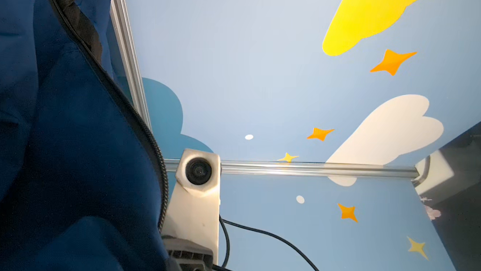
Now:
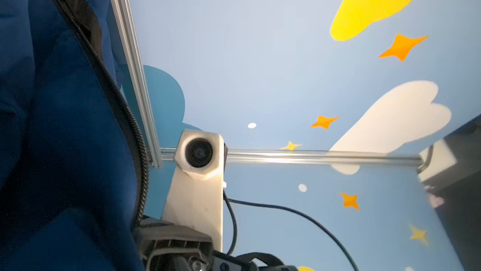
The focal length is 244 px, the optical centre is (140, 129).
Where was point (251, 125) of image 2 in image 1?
[248, 137]
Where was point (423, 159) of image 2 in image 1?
[420, 171]
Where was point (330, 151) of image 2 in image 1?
[327, 163]
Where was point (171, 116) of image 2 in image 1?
[169, 127]
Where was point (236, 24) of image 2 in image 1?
[232, 38]
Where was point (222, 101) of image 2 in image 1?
[219, 113]
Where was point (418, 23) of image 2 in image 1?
[406, 39]
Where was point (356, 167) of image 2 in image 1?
[353, 179]
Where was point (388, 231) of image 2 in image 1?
[386, 244]
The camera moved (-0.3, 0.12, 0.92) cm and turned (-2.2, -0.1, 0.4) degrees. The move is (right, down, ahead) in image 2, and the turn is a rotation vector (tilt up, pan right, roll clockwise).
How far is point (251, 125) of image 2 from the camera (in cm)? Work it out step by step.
Same point in image 1: (248, 137)
Lens distortion: small
Corrected for the turn = (248, 137) rotated by (2.2, 0.1, -0.4) degrees = (248, 127)
Shift in x = 248 - 251 = -3 px, too small to triangulate
Depth ≈ 78.4 cm
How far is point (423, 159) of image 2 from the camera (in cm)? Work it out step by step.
Same point in image 1: (420, 171)
Lens distortion: small
Corrected for the turn = (420, 171) rotated by (2.2, 0.1, -0.4) degrees = (420, 160)
Shift in x = 420 - 423 = -3 px, too small to triangulate
Depth ≈ 77.0 cm
